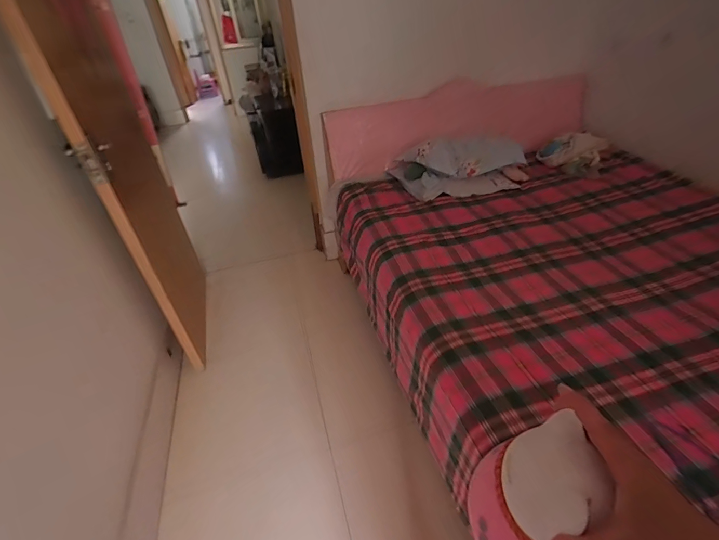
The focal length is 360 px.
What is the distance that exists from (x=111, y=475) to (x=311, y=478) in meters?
0.602

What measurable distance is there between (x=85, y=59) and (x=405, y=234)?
4.226ft

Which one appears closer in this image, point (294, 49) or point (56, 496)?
point (56, 496)

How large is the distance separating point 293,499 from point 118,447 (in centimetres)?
57.1

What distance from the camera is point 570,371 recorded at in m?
0.899

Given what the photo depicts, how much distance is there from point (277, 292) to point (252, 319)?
19.8 centimetres

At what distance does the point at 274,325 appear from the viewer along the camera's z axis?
180.6cm

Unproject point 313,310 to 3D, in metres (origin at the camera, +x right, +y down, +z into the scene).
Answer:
(-0.237, 0.208, 1.832)

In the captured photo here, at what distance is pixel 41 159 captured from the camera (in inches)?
42.05

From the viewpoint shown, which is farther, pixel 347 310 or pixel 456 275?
pixel 347 310

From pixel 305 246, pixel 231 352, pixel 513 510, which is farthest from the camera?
pixel 305 246

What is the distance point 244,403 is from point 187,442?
241 millimetres

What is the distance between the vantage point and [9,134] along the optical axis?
3.265 ft

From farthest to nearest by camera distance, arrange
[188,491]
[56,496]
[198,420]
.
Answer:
[198,420], [188,491], [56,496]

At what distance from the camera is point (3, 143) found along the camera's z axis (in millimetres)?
985

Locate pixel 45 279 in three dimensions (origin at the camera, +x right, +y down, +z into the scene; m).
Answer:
(-0.930, 0.028, 1.063)

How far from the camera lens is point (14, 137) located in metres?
1.005

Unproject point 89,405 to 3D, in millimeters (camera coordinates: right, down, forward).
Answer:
(-811, 405, 1077)

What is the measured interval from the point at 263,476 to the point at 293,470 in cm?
10.4

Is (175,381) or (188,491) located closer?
(188,491)

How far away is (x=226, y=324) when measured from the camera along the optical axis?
184.0cm

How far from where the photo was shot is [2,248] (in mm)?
983

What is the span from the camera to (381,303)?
1414mm
